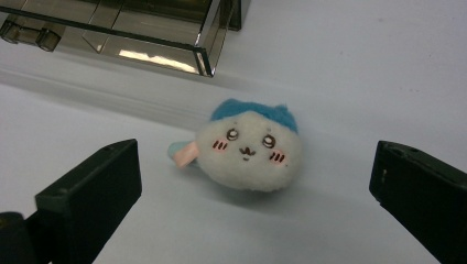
How wide do my fingers need to spread to hold the small plush toy at [243, 150], in inches?
Answer: approximately 2.4 inches
Tell me how far into the scene the small plush toy at [243, 150] sits, measured from the camera. (in inches)
Answer: approximately 5.1 inches
